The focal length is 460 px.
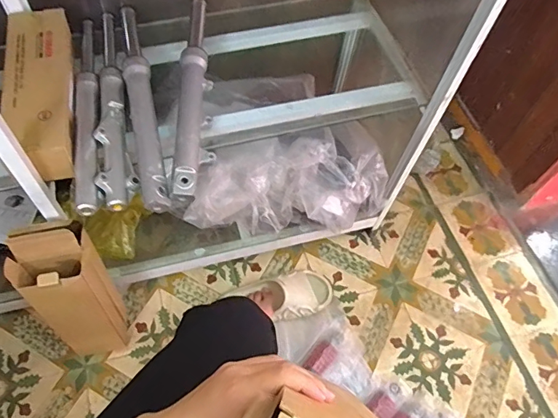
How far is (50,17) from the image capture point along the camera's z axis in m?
0.818

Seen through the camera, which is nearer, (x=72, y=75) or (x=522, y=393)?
(x=72, y=75)

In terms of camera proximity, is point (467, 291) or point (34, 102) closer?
point (34, 102)

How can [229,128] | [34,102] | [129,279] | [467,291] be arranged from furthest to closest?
[467,291] > [129,279] > [229,128] > [34,102]

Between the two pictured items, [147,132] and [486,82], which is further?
[486,82]

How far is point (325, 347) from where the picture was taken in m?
1.060

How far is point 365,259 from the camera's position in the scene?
1.246 m

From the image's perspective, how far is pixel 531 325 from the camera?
1.178 meters

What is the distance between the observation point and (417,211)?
1329mm

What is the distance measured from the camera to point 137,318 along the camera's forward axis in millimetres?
1106

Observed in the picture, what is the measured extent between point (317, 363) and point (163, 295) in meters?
0.413

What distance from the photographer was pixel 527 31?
1173mm

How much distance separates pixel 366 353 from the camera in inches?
43.79

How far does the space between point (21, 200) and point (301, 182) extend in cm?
68.7

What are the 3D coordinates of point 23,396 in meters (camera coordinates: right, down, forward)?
(-0.583, 0.428, 1.001)

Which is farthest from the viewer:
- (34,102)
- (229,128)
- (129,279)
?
(129,279)

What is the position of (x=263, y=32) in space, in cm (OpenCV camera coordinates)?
(-3.4, -37.4, 96.4)

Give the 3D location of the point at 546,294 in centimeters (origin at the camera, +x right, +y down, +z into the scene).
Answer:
(67.7, 21.7, 121.2)

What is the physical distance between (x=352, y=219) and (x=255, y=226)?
0.279m

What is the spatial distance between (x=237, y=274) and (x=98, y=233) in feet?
1.201

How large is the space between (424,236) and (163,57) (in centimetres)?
83.0

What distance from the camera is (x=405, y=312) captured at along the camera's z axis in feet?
3.843

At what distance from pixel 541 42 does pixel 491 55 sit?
15.2 cm
